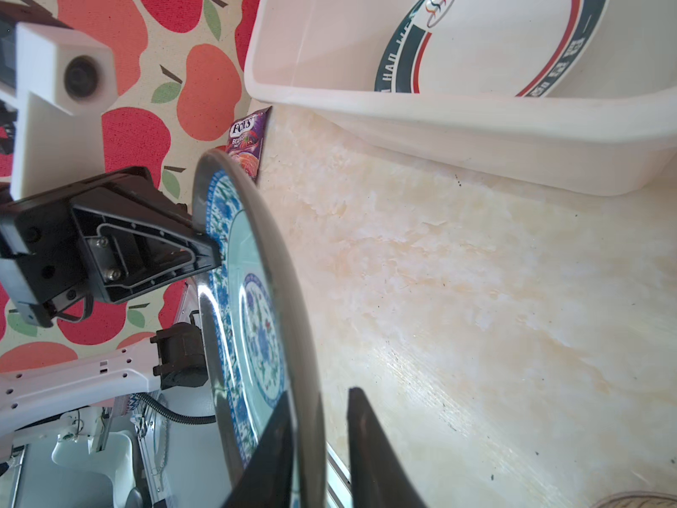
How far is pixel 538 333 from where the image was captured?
0.255m

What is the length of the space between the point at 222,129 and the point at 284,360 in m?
0.716

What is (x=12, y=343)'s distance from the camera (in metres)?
0.547

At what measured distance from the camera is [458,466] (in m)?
0.285

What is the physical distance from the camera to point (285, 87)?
220 mm

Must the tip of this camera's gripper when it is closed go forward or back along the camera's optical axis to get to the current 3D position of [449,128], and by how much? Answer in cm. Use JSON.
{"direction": "forward", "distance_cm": 4.1}

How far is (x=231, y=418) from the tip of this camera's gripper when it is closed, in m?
0.104

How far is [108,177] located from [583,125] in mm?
243

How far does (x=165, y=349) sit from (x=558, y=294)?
0.498m

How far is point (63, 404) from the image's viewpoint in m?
0.347

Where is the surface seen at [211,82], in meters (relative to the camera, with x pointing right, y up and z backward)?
(-0.286, 0.362, -0.607)

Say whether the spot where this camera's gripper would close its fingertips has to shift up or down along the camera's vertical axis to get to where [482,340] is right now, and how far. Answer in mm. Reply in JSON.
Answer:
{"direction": "down", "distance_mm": 29}

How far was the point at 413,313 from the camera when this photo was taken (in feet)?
1.073

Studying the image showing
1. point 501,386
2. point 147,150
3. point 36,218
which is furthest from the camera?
point 147,150

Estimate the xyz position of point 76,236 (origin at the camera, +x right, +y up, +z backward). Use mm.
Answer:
(-150, 9, -152)

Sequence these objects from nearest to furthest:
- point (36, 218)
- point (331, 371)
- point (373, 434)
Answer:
point (373, 434) → point (36, 218) → point (331, 371)

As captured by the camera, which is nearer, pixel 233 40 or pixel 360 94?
pixel 360 94

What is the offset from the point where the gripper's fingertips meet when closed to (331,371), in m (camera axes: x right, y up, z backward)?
(-0.004, -0.103, -0.299)

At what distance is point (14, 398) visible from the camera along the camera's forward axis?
1.053ft

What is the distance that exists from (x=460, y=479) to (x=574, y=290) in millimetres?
191

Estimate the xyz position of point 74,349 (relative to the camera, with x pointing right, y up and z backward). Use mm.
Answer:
(-617, -208, -630)

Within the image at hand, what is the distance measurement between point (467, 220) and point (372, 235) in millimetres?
115

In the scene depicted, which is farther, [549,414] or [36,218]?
[549,414]

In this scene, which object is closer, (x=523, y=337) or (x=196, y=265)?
(x=196, y=265)

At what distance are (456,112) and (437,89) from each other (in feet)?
0.677

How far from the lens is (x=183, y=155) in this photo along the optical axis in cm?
62.4

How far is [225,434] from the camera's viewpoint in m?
0.174
